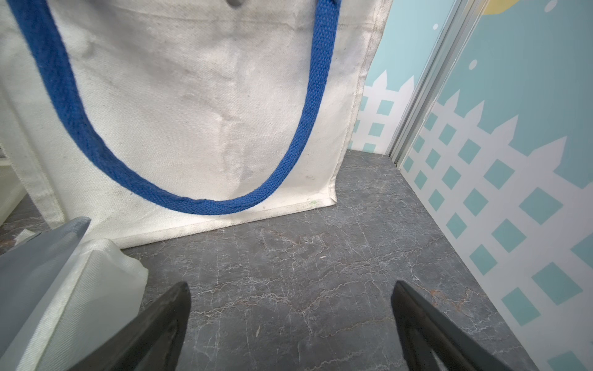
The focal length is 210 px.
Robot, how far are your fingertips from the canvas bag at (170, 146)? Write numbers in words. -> Sixteen centimetres
